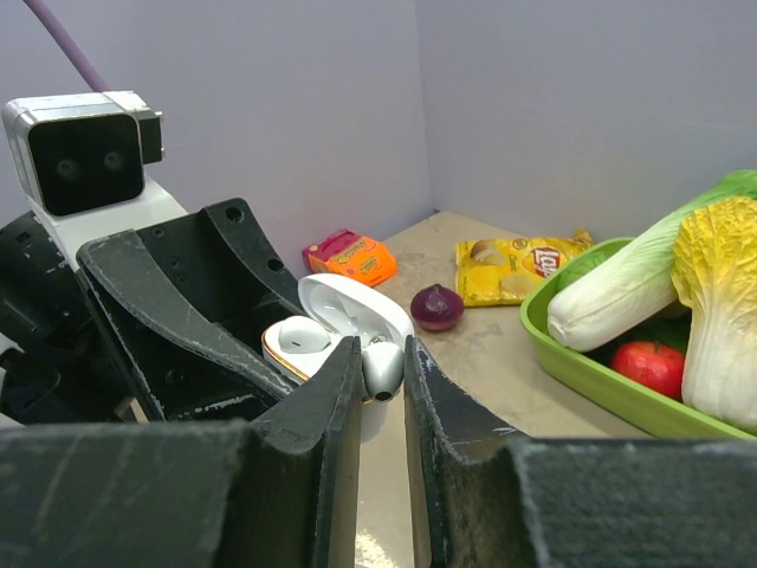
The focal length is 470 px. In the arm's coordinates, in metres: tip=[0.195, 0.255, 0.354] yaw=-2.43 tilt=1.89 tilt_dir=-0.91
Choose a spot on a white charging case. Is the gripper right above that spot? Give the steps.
White charging case: at (343, 304)
Where the gripper would land: (383, 347)
Offset right in the picture ≈ -0.014 m
Offset up in the picture ≈ 0.021 m
Picture right, in the arm's axes = (cos(yaw), sin(yaw)) = (cos(-2.43), sin(-2.43)) = (-0.757, -0.653)
Picture up, in the arm's axes = (-sin(yaw), cos(yaw)) = (0.653, -0.757)
Move = offset right × picture right + offset up × picture up = -0.014 × (-0.757, -0.653) + 0.021 × (0.653, -0.757) = (0.024, -0.007) m
Target = tip + move = (0.195, 0.255) + (0.024, -0.007) = (0.219, 0.248) m
Distance to move = √(0.024² + (-0.007)²) = 0.025 m
Lined up (within 0.02 m)? 0.025 ≥ 0.02, so no
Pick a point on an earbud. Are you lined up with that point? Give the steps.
Earbud: at (301, 334)
Where the gripper would land: (383, 347)
Offset right in the picture ≈ -0.028 m
Offset up in the picture ≈ 0.011 m
Picture right, in the arm's axes = (cos(yaw), sin(yaw)) = (cos(-2.43), sin(-2.43)) = (-0.757, -0.653)
Picture up, in the arm's axes = (-sin(yaw), cos(yaw)) = (0.653, -0.757)
Move = offset right × picture right + offset up × picture up = -0.028 × (-0.757, -0.653) + 0.011 × (0.653, -0.757) = (0.028, 0.010) m
Target = tip + move = (0.195, 0.255) + (0.028, 0.010) = (0.223, 0.265) m
Distance to move = √(0.028² + 0.010²) = 0.030 m
Lined up (within 0.02 m)? 0.030 ≥ 0.02, so no
